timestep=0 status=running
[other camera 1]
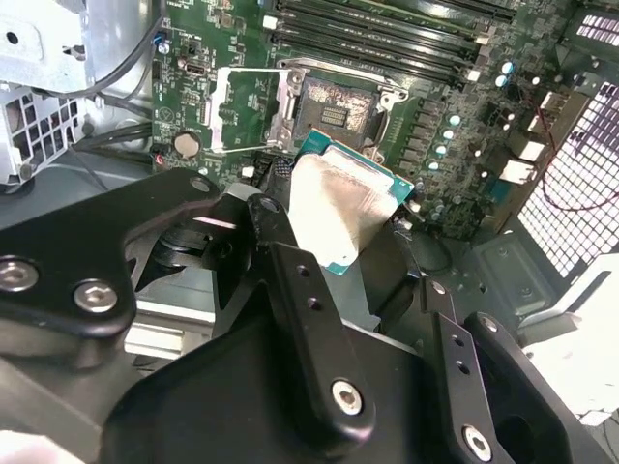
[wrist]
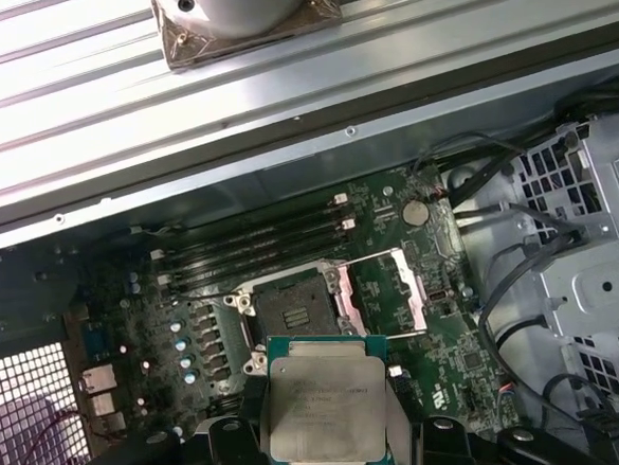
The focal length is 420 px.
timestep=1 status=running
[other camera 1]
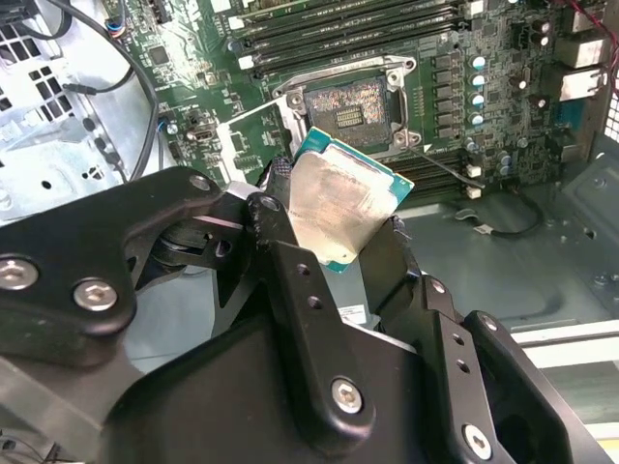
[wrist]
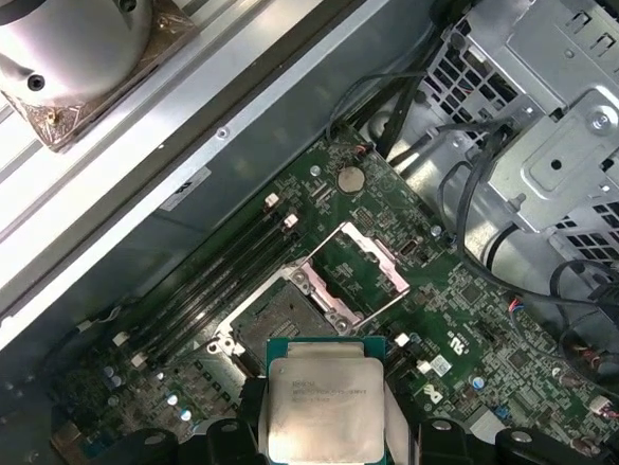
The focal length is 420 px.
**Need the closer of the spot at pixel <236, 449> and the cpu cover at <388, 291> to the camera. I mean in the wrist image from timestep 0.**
the spot at pixel <236, 449>

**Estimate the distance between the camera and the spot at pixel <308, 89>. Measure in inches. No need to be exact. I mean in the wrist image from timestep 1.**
9 in

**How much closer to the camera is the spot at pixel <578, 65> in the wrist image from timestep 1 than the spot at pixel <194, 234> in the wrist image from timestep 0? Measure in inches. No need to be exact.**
4 in

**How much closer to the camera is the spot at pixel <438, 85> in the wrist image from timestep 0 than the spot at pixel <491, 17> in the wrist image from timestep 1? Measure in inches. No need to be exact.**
2 in

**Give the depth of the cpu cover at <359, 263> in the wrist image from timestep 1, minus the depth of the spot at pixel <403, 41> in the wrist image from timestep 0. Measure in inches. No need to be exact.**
-2 in

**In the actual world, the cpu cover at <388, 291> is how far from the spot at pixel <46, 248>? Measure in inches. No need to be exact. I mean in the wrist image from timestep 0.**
9 in

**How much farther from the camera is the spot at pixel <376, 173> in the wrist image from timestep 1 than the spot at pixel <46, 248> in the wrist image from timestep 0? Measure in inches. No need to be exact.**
3 in

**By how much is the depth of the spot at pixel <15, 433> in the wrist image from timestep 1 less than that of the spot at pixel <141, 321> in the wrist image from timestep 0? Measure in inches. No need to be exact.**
4 in

